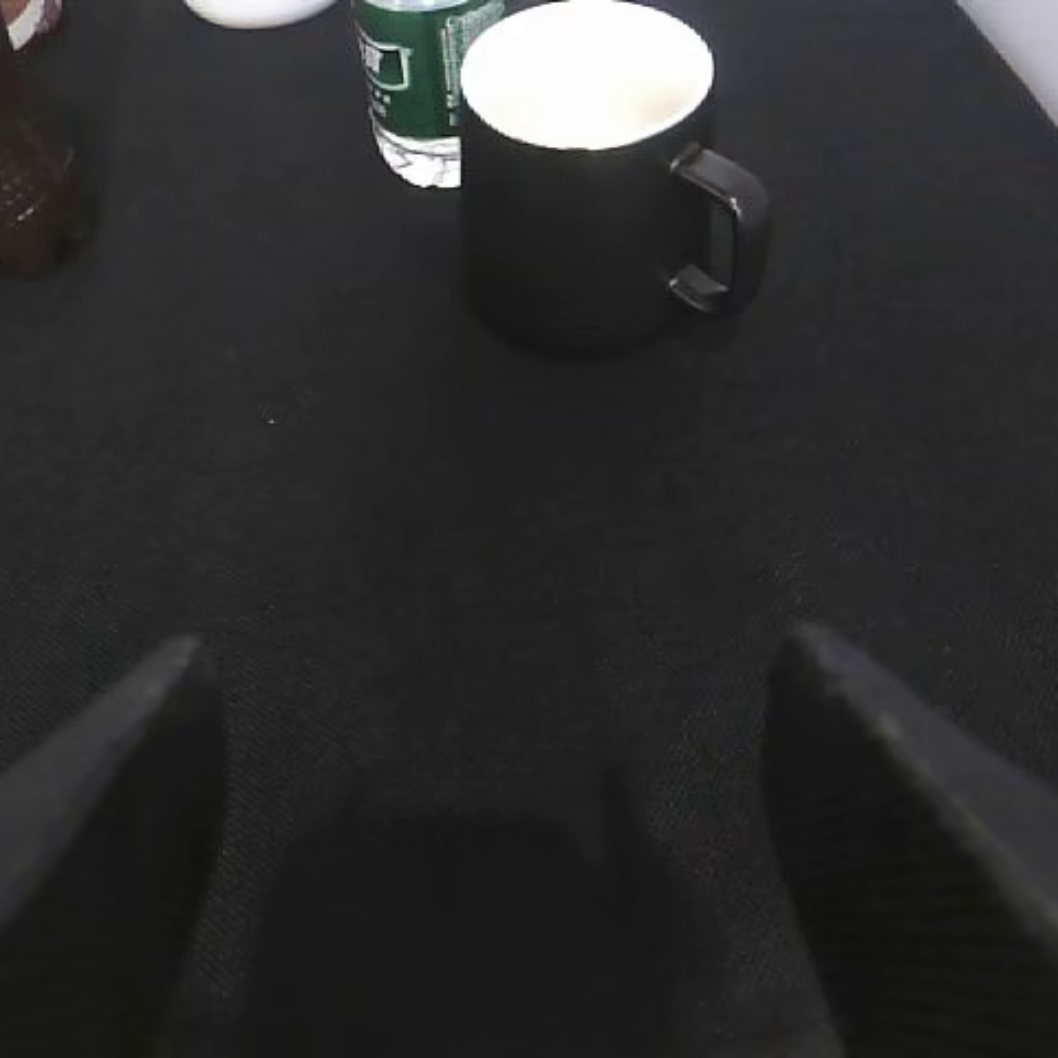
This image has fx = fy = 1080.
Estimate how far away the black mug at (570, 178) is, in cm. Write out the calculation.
Actual span ≈ 8.3 cm
Edge pixels: (461, 178), (754, 178)
Apparent span = 754 - 461 = 293 px
Depth = focal length × actual span / apparent span = 1080 × 8.3 / 293 = 30.6 cm
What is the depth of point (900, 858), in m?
0.086
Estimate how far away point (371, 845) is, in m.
0.254
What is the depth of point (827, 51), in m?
0.419
